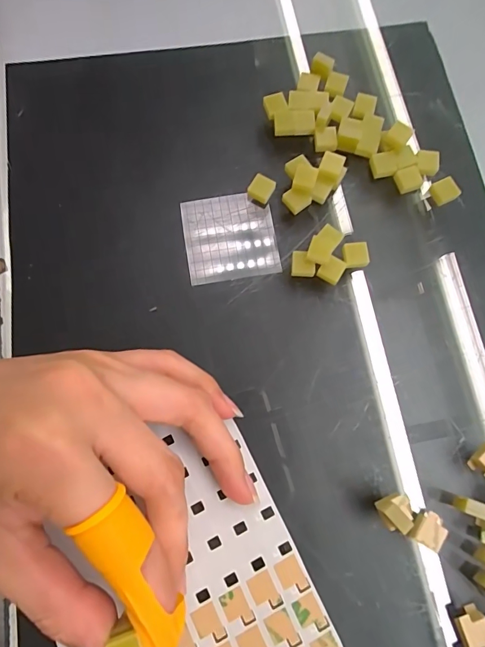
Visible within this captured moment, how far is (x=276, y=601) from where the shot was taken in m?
0.15

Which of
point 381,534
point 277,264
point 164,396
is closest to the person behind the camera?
point 164,396

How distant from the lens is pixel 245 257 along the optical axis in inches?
103.00

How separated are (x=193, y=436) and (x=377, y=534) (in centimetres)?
9.7

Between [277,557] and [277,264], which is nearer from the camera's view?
[277,557]

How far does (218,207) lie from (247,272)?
0.47 meters

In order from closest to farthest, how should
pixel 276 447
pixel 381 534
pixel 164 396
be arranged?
pixel 164 396 → pixel 381 534 → pixel 276 447

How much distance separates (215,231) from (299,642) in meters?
2.63

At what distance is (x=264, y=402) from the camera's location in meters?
0.36

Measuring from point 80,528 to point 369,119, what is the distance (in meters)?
0.21

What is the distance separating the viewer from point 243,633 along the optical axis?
147 mm

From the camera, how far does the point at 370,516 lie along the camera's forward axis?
17.6 cm

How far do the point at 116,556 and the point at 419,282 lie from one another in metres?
0.94

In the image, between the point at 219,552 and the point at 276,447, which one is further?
the point at 276,447

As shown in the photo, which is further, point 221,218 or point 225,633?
point 221,218

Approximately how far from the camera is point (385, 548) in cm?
17.0

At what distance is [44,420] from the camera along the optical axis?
107 mm

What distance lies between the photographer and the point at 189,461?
0.16 metres

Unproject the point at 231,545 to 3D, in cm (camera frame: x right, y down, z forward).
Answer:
(-0.4, 8.7, 15.5)

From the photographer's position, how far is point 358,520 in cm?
17.8

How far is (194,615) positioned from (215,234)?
2623mm

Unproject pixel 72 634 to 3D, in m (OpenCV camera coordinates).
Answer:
(-0.051, 0.093, 0.118)

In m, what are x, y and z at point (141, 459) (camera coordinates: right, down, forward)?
(-0.033, 0.044, 0.127)
